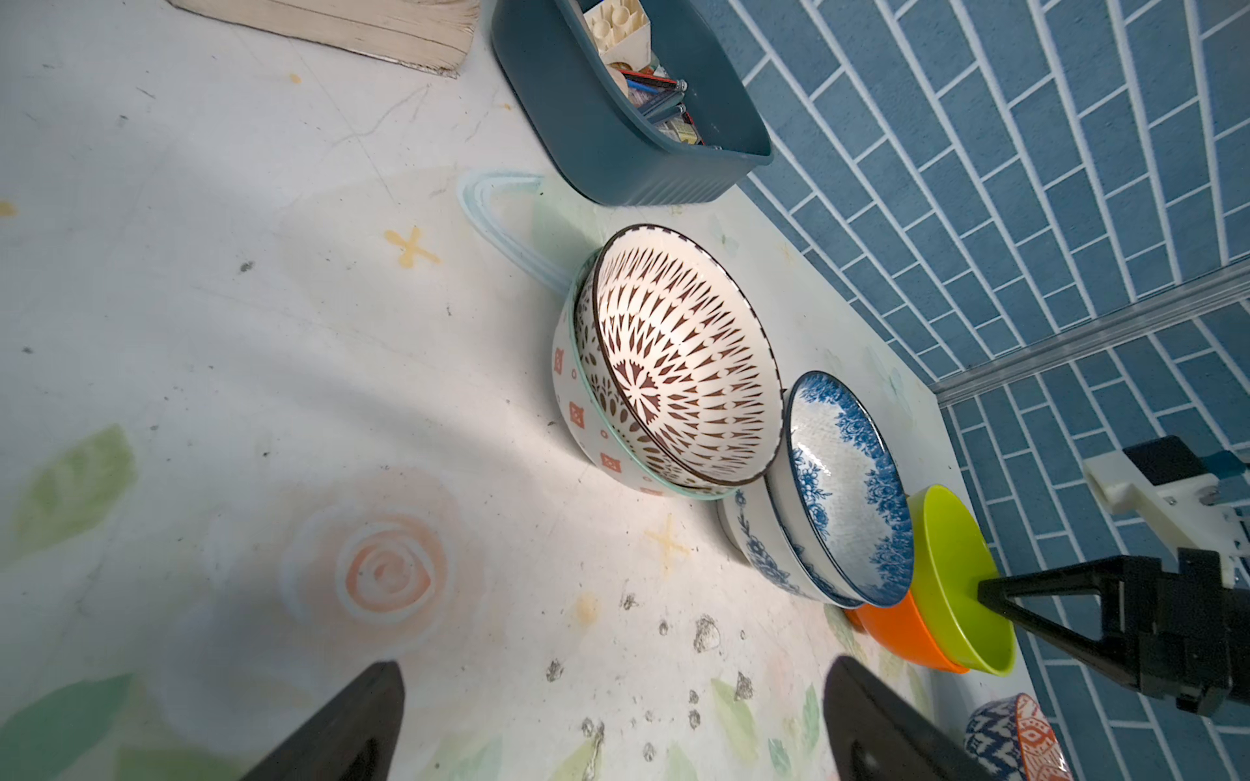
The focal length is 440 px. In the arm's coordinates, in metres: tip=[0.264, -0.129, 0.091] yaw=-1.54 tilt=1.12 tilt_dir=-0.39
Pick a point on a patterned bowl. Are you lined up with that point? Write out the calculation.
Patterned bowl: pixel (574, 405)
Going straight down, the gripper lands at: (457, 666)
Offset right in the image ≈ 0.017 m
Offset up in the image ≈ 0.086 m
Image right, in the arm's axes = (cos(yaw), sin(yaw)) = (cos(-1.54), sin(-1.54)) = (0.031, -1.000)
Image up, in the arm's axes = (-sin(yaw), cos(yaw)) = (1.000, 0.031)
Move = offset right · image right + offset up · image up = 0.017 · (0.031, -1.000) + 0.086 · (1.000, 0.031) = (0.087, -0.014) m
New position = tip + move = (0.264, -0.129) + (0.087, -0.014) = (0.351, -0.143) m
Length of the move = √(0.087² + (-0.014)²) = 0.088 m
Lined up (within 0.02 m)? 0.088 ≥ 0.02, so no
